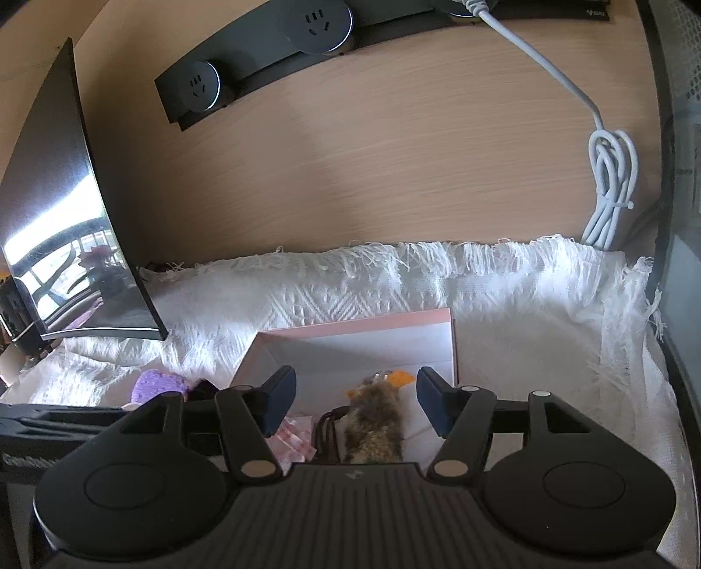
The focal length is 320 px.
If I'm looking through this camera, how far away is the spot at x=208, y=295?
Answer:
16.0 inches.
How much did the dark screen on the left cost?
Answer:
The photo can't show what the screen cost, so I can't tell.
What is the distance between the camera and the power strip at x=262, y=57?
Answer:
9.9 inches.
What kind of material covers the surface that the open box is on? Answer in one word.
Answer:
Cloth
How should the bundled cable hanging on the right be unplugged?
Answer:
Hold it by the plug and pull gently, rather than tugging on the cable itself.
